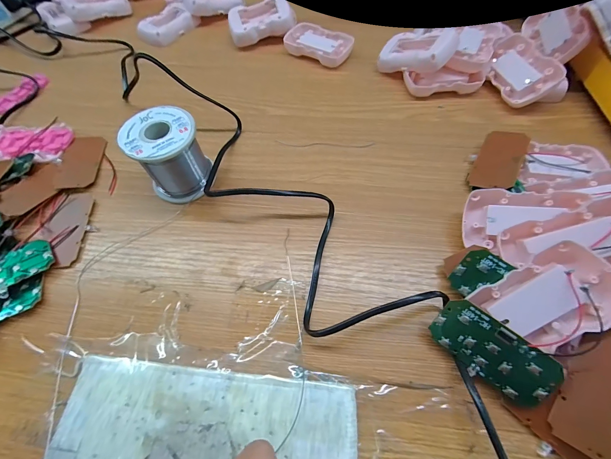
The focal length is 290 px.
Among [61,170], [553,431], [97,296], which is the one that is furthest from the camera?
[61,170]

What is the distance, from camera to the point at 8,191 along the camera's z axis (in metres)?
0.283

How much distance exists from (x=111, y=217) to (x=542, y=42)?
0.518 metres

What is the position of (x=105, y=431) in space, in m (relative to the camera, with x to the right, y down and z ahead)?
(-0.133, 0.134, 0.190)

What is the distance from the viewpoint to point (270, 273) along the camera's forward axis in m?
0.246

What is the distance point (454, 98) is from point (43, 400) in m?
0.480

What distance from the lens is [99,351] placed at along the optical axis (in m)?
0.217

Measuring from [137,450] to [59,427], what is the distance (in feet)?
0.191

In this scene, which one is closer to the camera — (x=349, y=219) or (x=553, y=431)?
(x=553, y=431)

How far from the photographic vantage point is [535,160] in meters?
0.276

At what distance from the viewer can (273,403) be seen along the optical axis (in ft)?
0.642

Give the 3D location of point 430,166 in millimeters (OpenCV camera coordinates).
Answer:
(129, -64, 295)

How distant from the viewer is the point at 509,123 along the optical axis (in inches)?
12.62

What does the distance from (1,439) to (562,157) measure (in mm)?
507

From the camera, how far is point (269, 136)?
32.2 centimetres

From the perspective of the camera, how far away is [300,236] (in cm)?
26.1

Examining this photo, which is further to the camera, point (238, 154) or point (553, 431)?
point (238, 154)

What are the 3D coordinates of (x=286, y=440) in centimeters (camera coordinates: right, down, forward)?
(-1.2, 13.6, 18.5)

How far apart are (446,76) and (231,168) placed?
26.5cm

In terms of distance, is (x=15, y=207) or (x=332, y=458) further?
(x=15, y=207)

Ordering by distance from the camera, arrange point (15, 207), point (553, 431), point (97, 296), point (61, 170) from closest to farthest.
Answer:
point (553, 431), point (97, 296), point (15, 207), point (61, 170)

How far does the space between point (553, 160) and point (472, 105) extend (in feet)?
0.356

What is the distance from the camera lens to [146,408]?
196 mm
